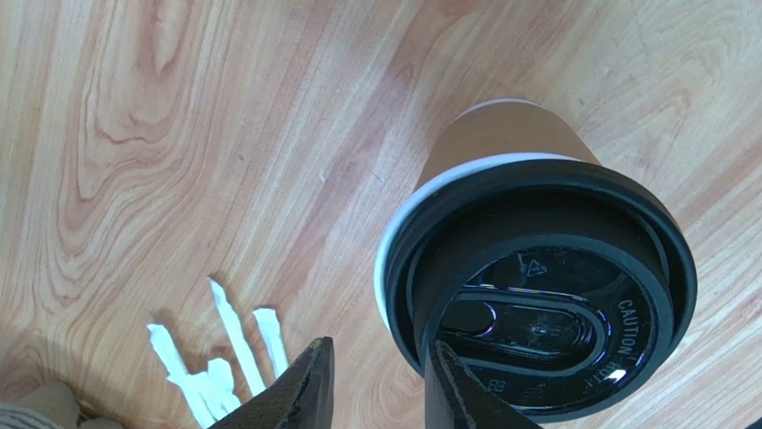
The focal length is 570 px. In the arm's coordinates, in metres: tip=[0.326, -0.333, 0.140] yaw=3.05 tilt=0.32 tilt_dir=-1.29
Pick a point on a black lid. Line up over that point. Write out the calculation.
Black lid: pixel (536, 304)
Spot straight below the gripper: (391, 295)
Error right in the picture ≈ 0.040 m
Error up in the picture ≈ 0.008 m
Picture right, in the arm's axes = (cos(yaw), sin(yaw)) = (cos(3.05), sin(3.05)) = (-0.996, 0.091)
Picture up, in the arm's axes = (-sin(yaw), cos(yaw)) = (-0.091, -0.996)
Move = error right * picture right + error up * picture up = 0.040 * (-0.996, 0.091) + 0.008 * (-0.091, -0.996) = (-0.041, -0.004) m
Target = tip + move = (0.326, -0.333) + (-0.041, -0.004) = (0.285, -0.337) m
Distance to move = sqrt((-0.041)^2 + (-0.004)^2) = 0.041 m
Lined up to begin with (within 0.02 m)? 0.041 >= 0.02, so no
